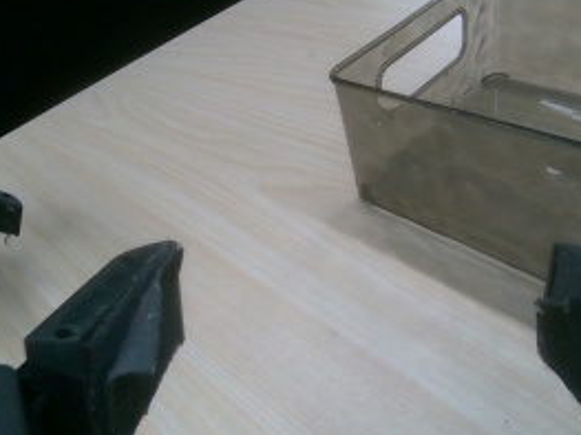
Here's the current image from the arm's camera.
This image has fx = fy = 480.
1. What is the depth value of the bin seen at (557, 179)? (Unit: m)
0.164 m
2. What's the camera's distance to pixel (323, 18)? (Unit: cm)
48.2 cm
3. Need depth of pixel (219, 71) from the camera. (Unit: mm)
445 mm
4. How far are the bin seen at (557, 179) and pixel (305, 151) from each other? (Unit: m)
0.180 m
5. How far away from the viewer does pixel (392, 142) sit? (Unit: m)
0.218 m
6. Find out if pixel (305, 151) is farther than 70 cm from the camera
no
